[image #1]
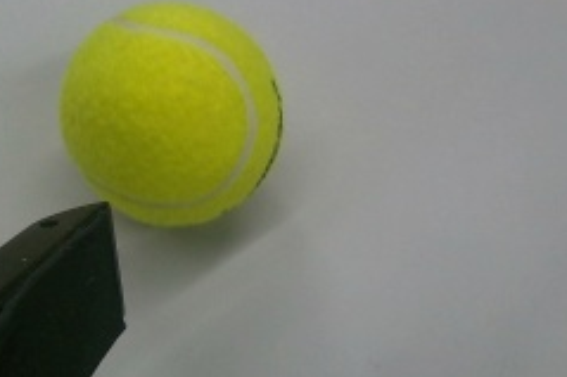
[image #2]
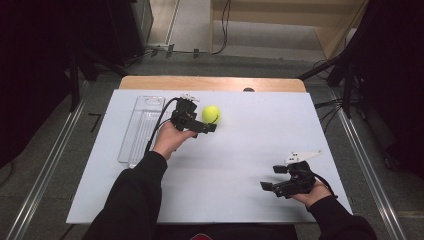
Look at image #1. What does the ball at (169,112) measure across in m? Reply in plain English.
A grasp on the ball at (169,112) requires a jaw opening of about 0.060m.
